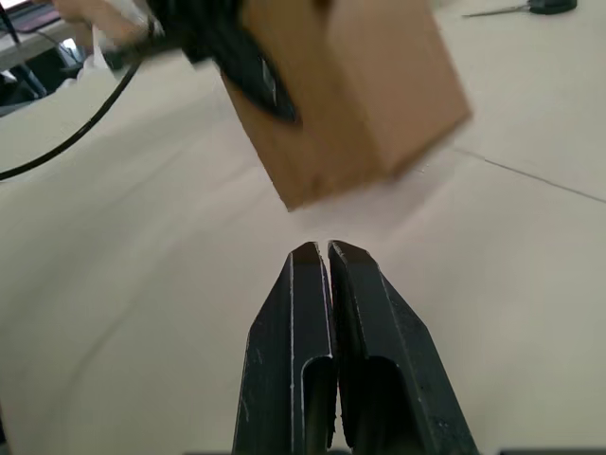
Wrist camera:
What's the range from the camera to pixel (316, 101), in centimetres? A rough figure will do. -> 17 cm from the camera.
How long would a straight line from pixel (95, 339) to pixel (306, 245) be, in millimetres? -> It's about 227 mm.
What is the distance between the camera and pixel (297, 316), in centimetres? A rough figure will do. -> It's 7 cm away.
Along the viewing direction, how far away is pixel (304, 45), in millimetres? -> Looks like 156 mm.
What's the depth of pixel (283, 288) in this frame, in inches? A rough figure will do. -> Its depth is about 3 in.
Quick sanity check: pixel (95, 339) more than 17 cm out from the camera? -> yes
